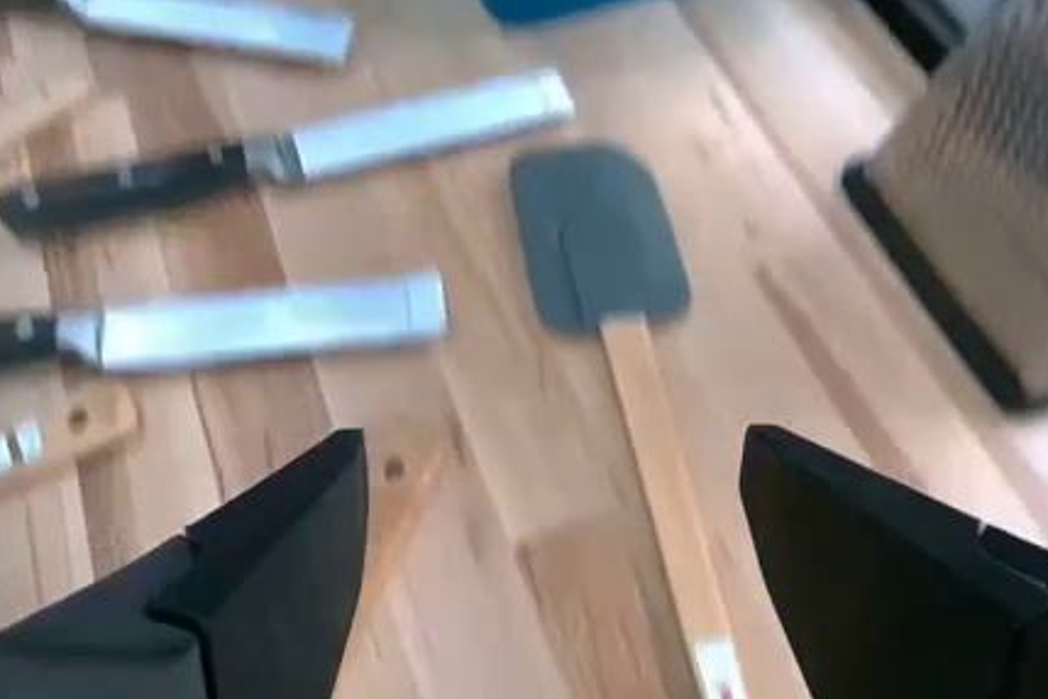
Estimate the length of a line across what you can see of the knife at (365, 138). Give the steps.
Physical span: about 24.2 cm
Endpoints: (0, 219), (568, 94)
Span in pixels = sqrt((568 - 0)^2 + (219 - 94)^2) = 582 px
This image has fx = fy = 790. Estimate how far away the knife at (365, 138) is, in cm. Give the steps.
Distance from the camera = focal length * physical span / span in pixels = 790 * 24.2 / 582 = 32.8 cm
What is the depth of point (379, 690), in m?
0.25
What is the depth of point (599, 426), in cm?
29.1
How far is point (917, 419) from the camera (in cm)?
29.8
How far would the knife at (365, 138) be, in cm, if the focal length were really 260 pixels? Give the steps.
Distance from the camera = focal length * physical span / span in pixels = 260 * 24.2 / 582 = 10.8 cm
